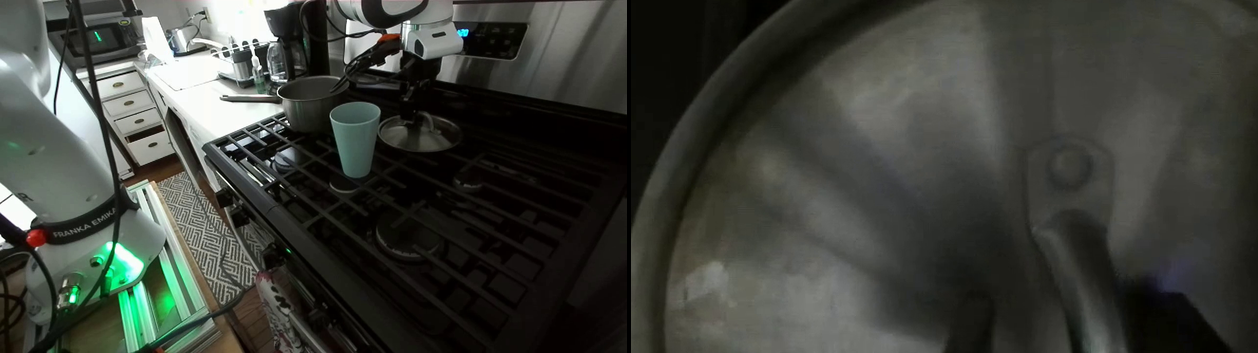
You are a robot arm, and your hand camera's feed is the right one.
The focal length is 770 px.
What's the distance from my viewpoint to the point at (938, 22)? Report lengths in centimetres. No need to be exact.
Maybe 17 centimetres.
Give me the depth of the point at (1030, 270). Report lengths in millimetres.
The point at (1030, 270) sits about 176 millimetres away.
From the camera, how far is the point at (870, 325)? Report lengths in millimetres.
About 177 millimetres from the camera.
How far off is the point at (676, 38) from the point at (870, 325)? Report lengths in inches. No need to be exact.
Best guess: 3 inches.
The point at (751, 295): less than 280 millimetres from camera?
yes
